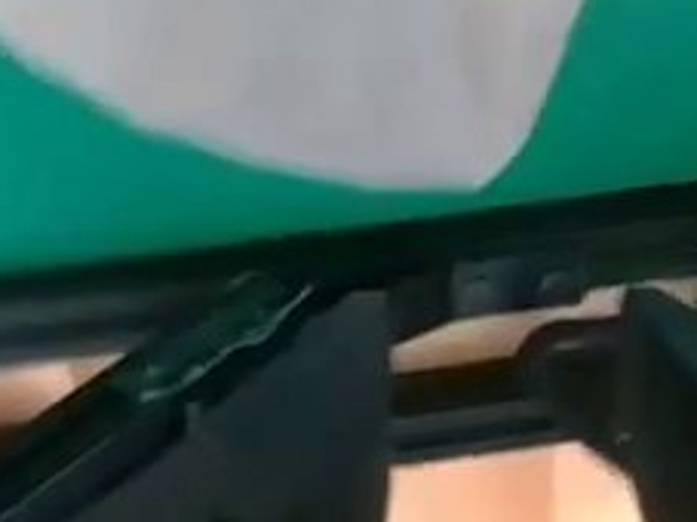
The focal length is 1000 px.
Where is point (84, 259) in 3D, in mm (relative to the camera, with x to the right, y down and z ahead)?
(-70, -1, 275)

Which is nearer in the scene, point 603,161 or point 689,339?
point 689,339

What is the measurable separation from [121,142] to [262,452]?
0.653 feet

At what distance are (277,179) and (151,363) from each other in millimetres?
59

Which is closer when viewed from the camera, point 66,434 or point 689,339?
point 689,339

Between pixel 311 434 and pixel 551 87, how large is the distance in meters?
0.200

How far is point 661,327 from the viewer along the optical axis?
0.094 metres

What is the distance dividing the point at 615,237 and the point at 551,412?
0.064 m

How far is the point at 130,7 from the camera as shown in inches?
8.68

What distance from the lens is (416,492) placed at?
32.8 cm

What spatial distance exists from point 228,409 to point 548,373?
233mm

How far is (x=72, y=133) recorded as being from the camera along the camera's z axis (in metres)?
0.255

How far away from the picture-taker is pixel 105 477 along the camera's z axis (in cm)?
21.6

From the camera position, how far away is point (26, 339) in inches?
10.96

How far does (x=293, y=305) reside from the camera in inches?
9.95

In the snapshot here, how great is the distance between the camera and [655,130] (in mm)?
263

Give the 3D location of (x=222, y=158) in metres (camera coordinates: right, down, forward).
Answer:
(-0.032, -0.027, 0.260)

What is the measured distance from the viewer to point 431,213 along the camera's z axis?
0.273 m

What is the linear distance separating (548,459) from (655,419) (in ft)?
0.769

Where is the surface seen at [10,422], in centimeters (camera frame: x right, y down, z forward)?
(-9.8, 4.6, 30.6)
